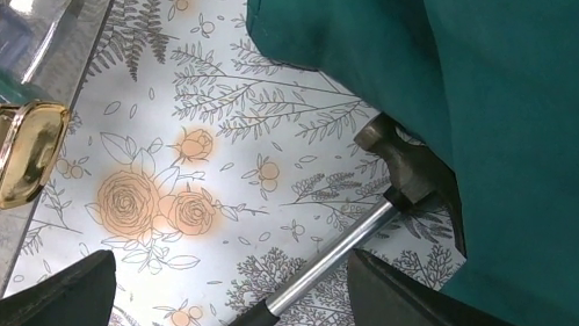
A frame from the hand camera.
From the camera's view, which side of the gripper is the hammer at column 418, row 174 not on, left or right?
left
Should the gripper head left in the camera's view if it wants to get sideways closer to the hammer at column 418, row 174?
no
